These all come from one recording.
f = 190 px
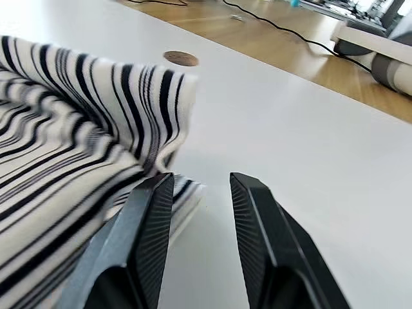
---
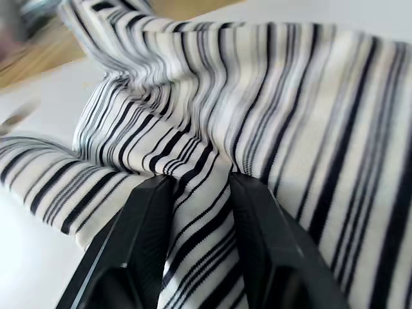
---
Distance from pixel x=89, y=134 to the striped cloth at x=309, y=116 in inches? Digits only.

5.2

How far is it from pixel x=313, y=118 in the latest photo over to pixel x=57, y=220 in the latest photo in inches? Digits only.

4.9

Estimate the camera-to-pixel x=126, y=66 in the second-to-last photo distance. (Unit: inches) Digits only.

3.9

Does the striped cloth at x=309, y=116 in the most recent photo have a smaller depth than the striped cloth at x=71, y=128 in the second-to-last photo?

yes

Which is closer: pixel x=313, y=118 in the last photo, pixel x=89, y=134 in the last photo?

pixel x=313, y=118 in the last photo

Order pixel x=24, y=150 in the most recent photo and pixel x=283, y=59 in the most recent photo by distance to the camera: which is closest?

pixel x=283, y=59 in the most recent photo

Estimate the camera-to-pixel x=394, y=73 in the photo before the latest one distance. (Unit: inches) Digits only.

14.2

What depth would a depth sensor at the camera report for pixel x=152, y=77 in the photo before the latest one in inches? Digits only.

3.8

